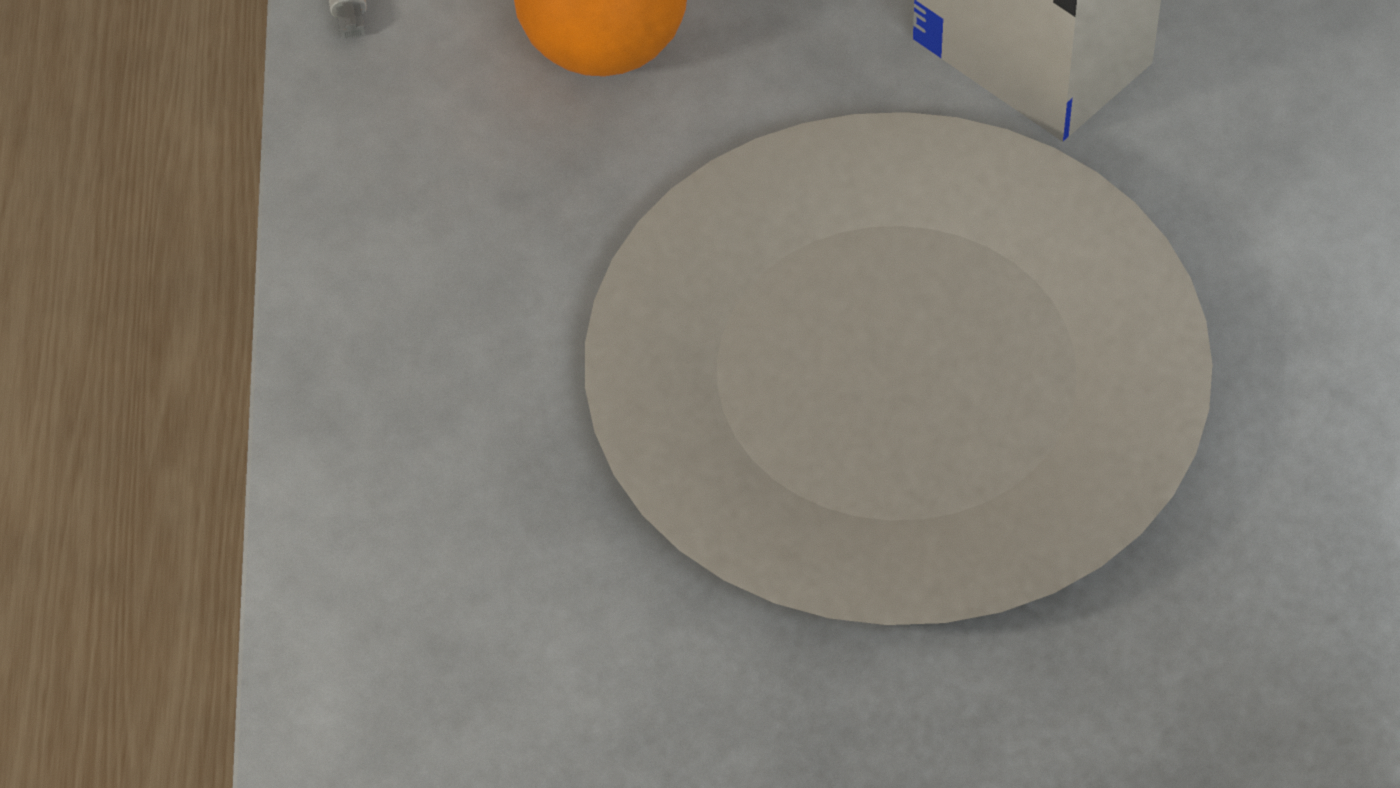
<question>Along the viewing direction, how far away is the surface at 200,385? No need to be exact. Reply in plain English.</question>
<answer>Its depth is about 2.1 meters.</answer>
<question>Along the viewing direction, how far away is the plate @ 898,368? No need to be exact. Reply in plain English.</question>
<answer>Its depth is about 1.3 meters.</answer>
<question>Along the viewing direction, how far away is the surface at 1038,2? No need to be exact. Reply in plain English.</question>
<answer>Its depth is about 1.3 meters.</answer>
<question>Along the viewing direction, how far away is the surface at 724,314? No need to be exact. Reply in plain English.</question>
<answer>Its depth is about 1.3 meters.</answer>
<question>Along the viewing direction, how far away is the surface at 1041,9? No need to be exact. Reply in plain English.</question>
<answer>Its depth is about 1.3 meters.</answer>
